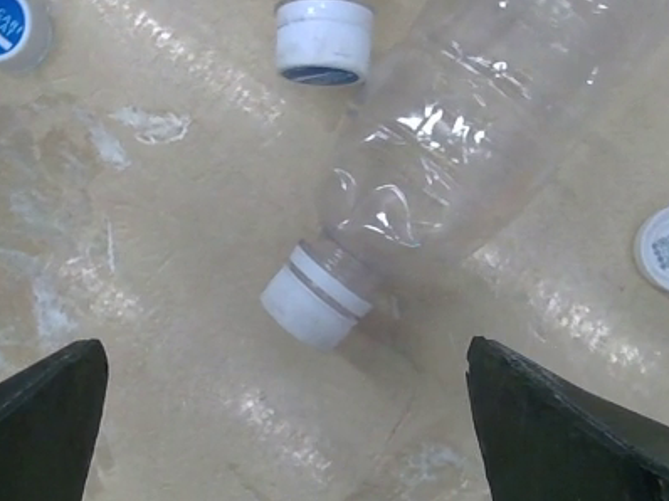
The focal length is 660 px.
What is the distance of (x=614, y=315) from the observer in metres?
0.239

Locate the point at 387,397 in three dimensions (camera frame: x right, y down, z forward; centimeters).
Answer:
(1.9, 5.5, 24.7)

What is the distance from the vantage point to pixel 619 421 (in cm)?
9.7

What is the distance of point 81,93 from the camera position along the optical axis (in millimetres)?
260

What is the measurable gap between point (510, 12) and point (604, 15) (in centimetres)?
2.5

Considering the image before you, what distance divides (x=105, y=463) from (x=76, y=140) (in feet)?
0.427

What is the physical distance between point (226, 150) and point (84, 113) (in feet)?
0.198

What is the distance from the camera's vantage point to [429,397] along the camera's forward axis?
24.5 centimetres

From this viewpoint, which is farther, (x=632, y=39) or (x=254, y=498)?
(x=254, y=498)

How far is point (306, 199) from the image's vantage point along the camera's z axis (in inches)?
9.88

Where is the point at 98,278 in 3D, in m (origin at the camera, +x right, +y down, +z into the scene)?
(-0.095, 0.011, 0.258)

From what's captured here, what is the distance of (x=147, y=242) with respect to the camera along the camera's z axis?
25.7 centimetres

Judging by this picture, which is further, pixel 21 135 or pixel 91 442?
pixel 21 135

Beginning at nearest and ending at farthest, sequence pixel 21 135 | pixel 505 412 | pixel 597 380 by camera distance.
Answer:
1. pixel 505 412
2. pixel 597 380
3. pixel 21 135

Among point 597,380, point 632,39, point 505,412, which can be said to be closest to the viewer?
point 505,412

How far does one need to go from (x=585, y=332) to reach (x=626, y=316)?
0.015m

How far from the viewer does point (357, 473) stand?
0.811 feet

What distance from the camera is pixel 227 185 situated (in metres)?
0.254

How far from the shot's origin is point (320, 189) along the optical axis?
211 mm

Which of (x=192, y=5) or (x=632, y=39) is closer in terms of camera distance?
(x=632, y=39)

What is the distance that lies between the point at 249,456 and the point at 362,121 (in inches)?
5.33

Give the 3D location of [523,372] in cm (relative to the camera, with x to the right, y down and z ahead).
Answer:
(3.3, 2.2, 11.9)

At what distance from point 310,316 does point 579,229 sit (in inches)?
4.13
